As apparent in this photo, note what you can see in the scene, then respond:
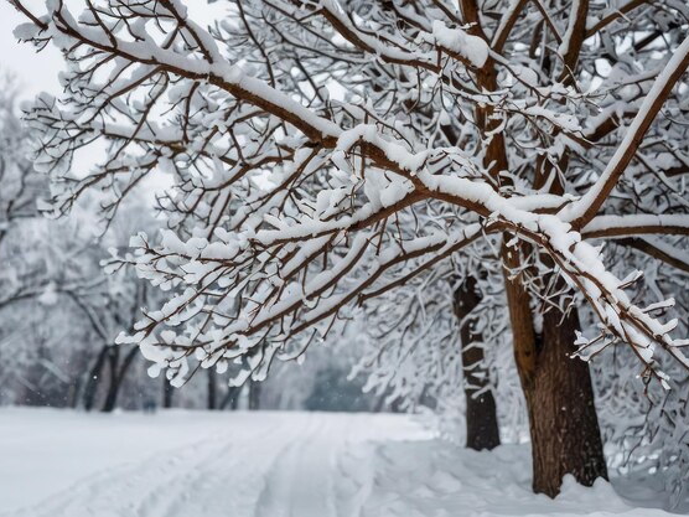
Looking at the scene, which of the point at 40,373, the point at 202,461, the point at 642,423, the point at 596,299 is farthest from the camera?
the point at 40,373

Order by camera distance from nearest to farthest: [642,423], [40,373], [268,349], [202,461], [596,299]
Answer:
[596,299], [268,349], [642,423], [202,461], [40,373]

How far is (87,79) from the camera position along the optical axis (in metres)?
3.99

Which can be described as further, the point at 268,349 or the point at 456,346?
the point at 456,346

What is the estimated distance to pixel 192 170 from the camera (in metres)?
5.68

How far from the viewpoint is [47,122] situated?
467 centimetres

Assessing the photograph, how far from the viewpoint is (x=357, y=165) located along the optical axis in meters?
3.35

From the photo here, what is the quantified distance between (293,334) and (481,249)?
3613 mm

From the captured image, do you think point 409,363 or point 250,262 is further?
point 409,363

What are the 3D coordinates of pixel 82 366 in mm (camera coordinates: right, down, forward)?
(-15377, 6326, 34936)

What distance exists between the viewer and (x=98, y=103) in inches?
184

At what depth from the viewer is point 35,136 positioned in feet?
15.8

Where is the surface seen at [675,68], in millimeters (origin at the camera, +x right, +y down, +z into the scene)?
(1762, -1008, 3198)

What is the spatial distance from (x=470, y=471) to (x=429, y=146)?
4.98 metres

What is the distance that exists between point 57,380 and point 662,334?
4244 cm

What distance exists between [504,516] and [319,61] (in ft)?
16.9

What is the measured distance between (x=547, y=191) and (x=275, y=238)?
2620 mm

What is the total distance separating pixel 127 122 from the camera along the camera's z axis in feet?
17.9

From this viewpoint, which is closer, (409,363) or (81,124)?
(81,124)

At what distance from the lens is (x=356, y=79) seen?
6838 millimetres

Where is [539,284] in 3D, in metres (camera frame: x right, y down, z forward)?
(1.91, 0.26, 5.88)

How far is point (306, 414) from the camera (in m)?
28.2

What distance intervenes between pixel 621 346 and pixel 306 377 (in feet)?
133
